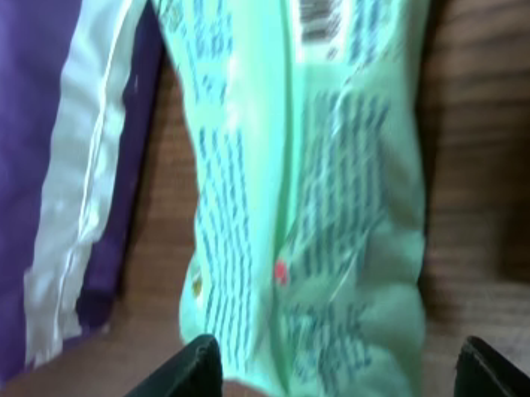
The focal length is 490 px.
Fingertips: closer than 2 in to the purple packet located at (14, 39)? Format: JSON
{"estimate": false}
